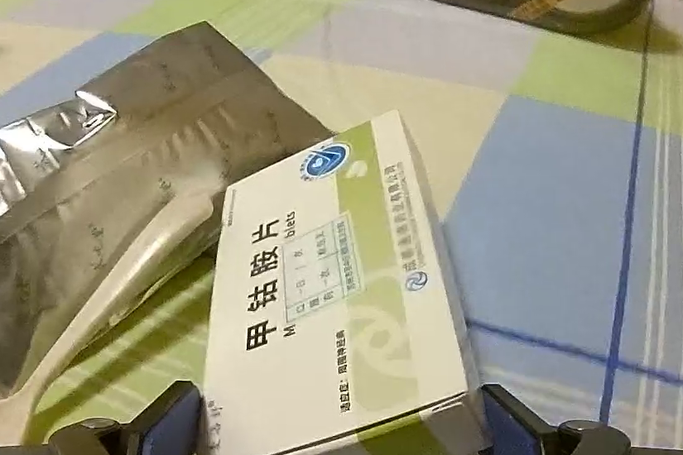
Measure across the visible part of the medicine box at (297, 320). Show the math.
Real size ≈ 6.1 cm
Edge pixels: (207, 344), (454, 279)
Size in pixels = √((454 − 207)² + (344 − 279)²) = 255 px
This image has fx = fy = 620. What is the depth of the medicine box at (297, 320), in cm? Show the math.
Depth = focal length × real size / size in pixels = 620 × 6.1 / 255 = 14.8 cm
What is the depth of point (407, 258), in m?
0.139
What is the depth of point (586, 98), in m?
0.325
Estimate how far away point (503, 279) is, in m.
0.221
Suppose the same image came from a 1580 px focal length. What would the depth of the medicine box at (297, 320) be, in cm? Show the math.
Depth = focal length × real size / size in pixels = 1580 × 6.1 / 255 = 37.8 cm
